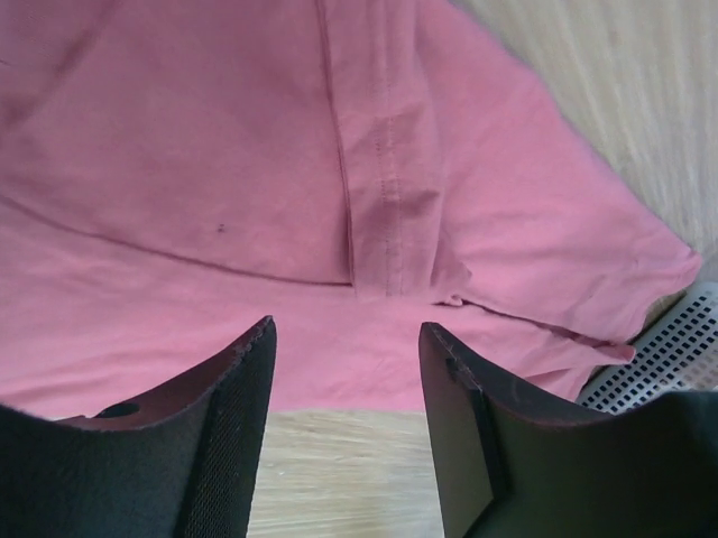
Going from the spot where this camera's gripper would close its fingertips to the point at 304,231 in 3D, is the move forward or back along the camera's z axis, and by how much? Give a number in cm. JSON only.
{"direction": "forward", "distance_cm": 5.1}

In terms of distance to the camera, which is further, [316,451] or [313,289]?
[316,451]

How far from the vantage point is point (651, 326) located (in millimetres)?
558

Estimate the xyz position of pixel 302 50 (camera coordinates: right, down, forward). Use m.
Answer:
(-0.020, -0.078, 0.154)

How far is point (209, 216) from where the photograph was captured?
0.168m

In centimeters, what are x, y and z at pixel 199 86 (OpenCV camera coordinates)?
(-5.3, -6.1, 14.3)

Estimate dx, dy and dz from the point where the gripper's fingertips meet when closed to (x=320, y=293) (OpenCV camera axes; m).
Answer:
(-0.016, -0.008, 0.069)

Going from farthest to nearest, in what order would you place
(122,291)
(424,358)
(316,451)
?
1. (316,451)
2. (122,291)
3. (424,358)

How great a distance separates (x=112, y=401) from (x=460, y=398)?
0.538 feet

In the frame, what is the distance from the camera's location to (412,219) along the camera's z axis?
21.1 cm

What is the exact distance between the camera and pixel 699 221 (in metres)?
0.447

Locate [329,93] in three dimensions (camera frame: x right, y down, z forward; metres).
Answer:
(-0.012, -0.069, 0.169)

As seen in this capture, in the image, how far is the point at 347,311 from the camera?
9.39 inches

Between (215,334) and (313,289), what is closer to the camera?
(215,334)

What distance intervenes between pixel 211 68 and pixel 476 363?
4.80 inches

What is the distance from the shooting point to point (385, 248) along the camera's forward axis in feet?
0.695

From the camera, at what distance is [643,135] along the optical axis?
1.000 feet

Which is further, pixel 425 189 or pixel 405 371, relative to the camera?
pixel 405 371

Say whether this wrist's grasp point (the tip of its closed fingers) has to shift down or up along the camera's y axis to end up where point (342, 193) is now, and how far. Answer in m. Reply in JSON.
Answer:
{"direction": "up", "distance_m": 0.054}

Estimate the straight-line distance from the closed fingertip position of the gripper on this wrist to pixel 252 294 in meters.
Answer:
0.060

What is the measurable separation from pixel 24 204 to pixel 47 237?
0.012 meters

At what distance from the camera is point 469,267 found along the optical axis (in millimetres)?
283

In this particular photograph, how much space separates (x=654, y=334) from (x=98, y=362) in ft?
1.961

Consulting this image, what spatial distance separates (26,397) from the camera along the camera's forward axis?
0.544ft

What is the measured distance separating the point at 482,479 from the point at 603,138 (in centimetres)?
27.6

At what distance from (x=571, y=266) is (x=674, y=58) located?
0.152m

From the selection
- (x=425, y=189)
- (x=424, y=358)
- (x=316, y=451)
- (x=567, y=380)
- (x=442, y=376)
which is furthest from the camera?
(x=567, y=380)
